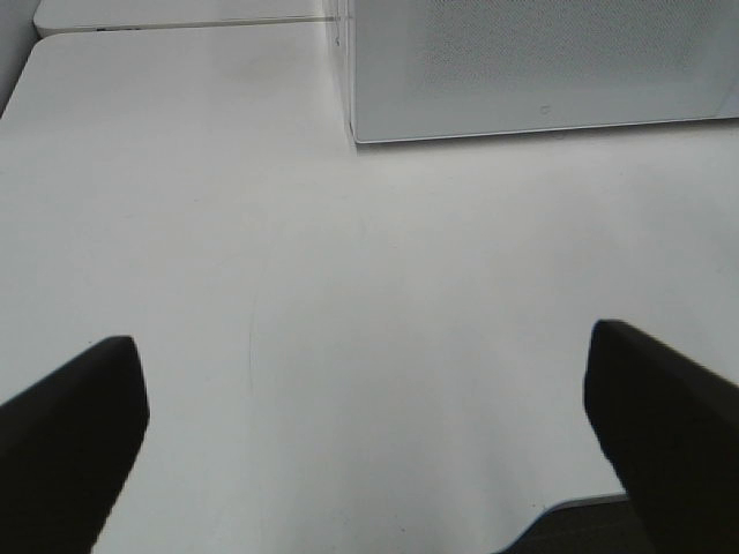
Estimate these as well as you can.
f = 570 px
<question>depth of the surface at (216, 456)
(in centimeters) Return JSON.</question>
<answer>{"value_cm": 36.4}</answer>
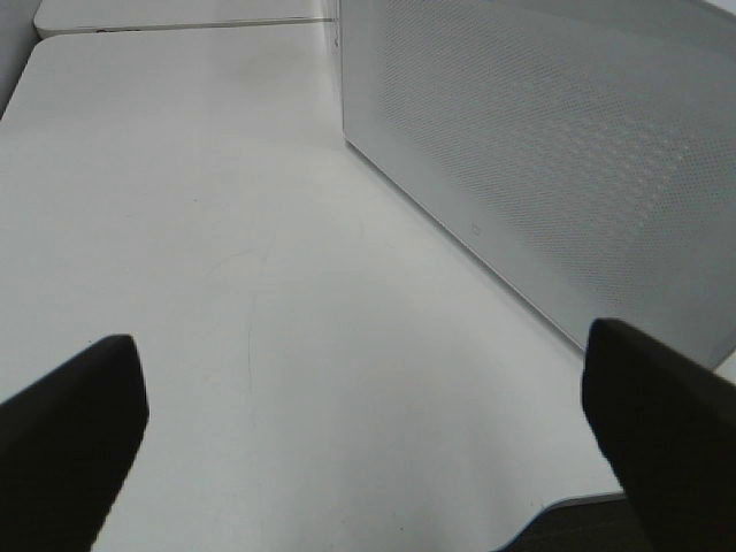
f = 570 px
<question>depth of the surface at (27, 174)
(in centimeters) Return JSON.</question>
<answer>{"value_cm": 51.9}</answer>
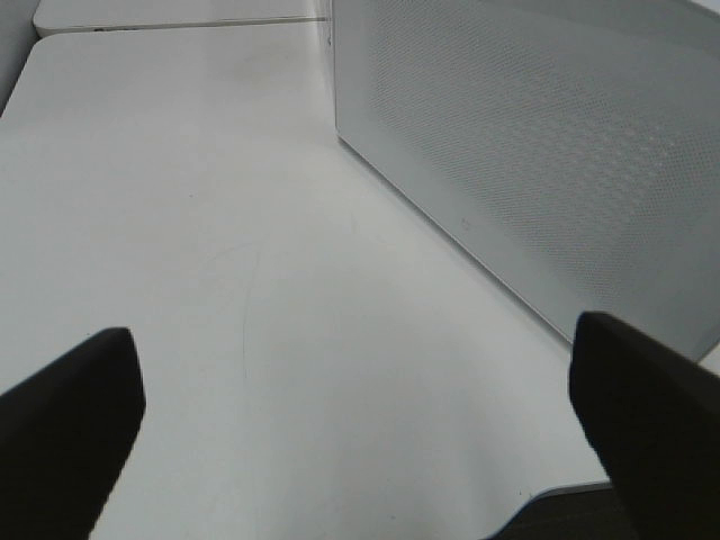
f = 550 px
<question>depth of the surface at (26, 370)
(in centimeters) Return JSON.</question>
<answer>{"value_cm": 37.7}</answer>
